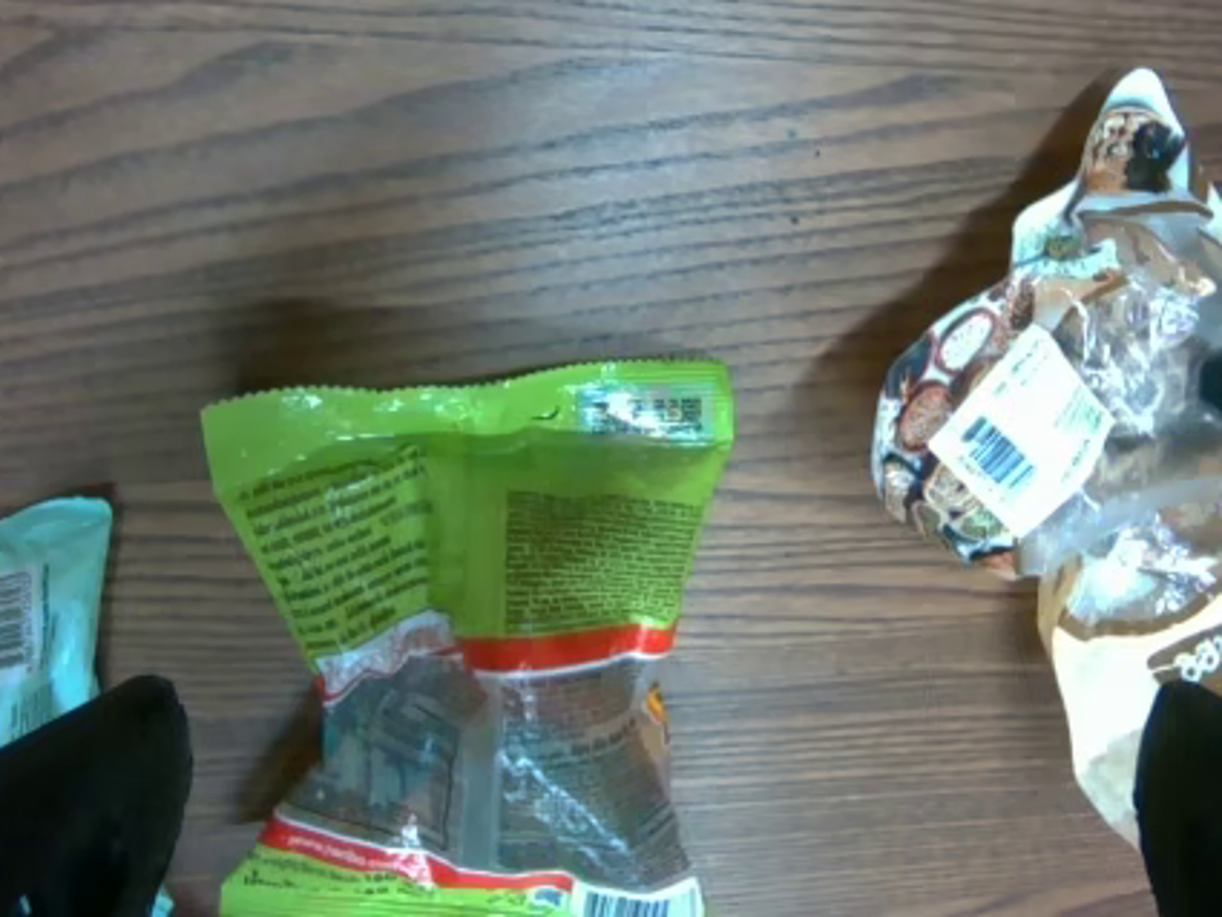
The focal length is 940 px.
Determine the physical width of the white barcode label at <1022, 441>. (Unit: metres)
About 0.042 metres across.

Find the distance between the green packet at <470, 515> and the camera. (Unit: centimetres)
The depth is 24.6 centimetres.

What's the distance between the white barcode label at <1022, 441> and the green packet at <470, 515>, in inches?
Estimated: 5.8 inches.

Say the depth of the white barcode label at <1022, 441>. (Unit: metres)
Its depth is about 0.249 metres.

